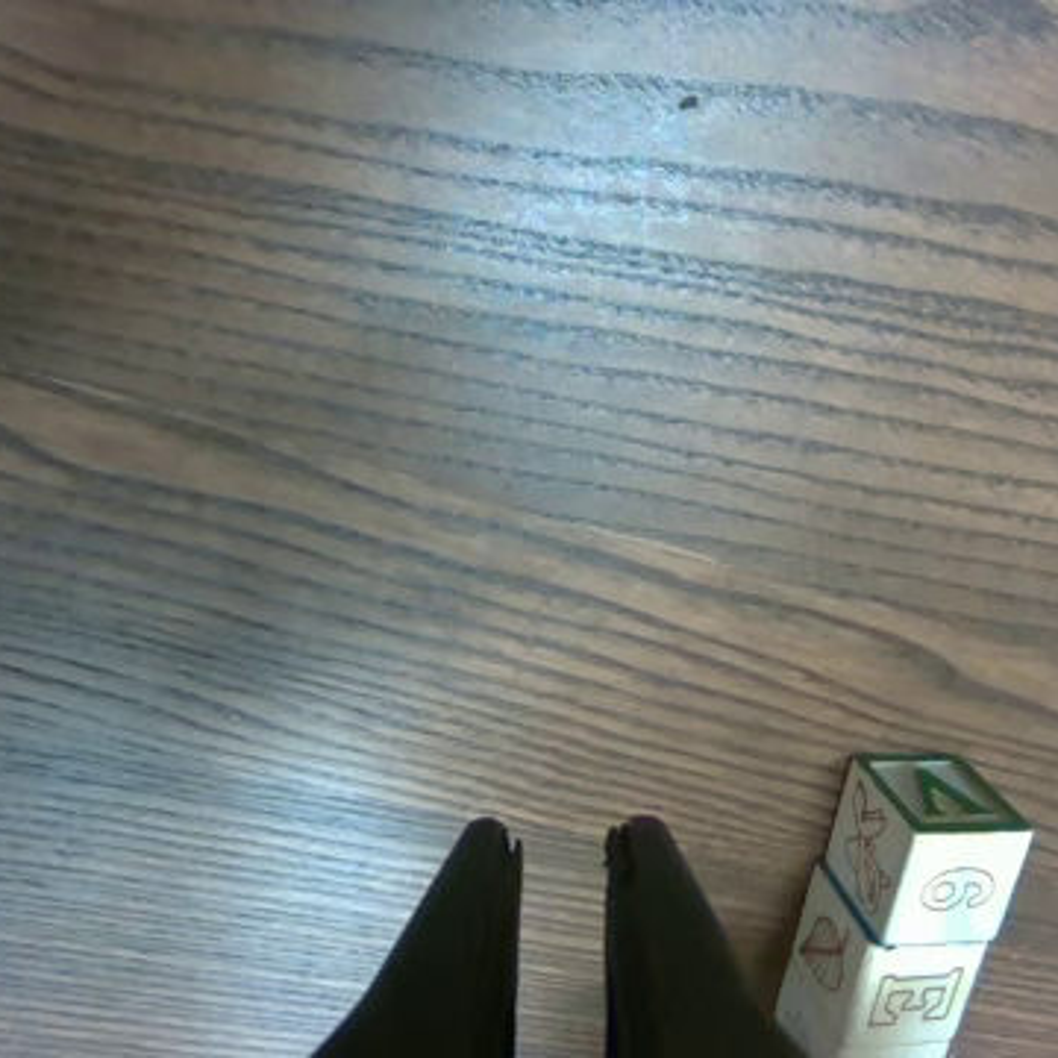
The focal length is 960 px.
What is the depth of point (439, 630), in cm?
19.5
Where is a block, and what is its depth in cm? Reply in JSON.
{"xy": [930, 841], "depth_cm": 20.1}
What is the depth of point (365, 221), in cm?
16.6
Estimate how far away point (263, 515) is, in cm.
18.0
